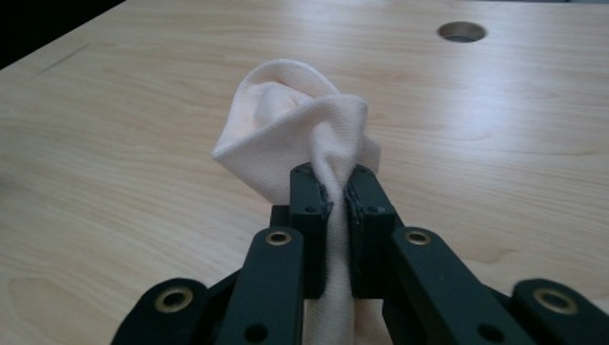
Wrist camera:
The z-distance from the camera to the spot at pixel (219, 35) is 0.407 meters.
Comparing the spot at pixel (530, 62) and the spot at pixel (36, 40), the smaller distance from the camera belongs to the spot at pixel (530, 62).
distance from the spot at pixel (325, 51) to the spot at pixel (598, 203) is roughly 0.269 meters
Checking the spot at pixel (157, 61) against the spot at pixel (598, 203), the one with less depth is the spot at pixel (598, 203).
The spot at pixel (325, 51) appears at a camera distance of 0.346 meters.
